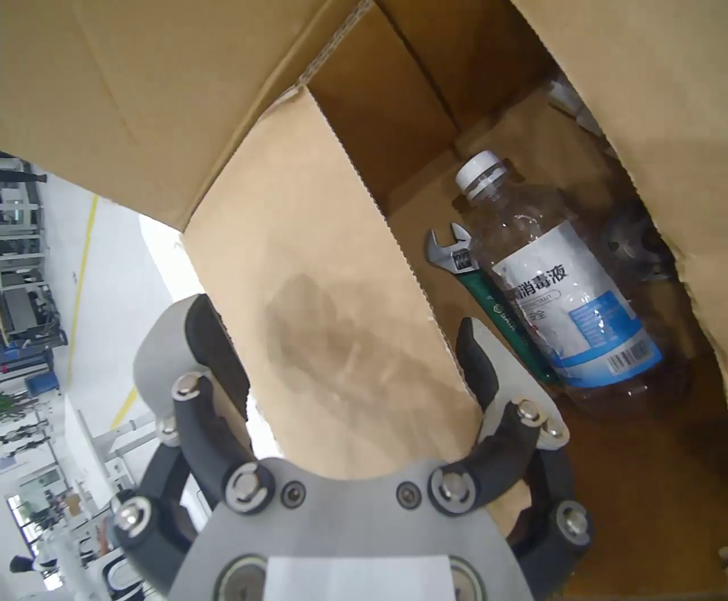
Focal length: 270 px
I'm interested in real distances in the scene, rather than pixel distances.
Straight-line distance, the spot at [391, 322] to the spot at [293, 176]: 0.087m.
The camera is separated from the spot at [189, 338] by 0.088m.
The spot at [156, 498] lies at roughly 0.067m from the camera.
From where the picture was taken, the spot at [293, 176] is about 0.135m away.
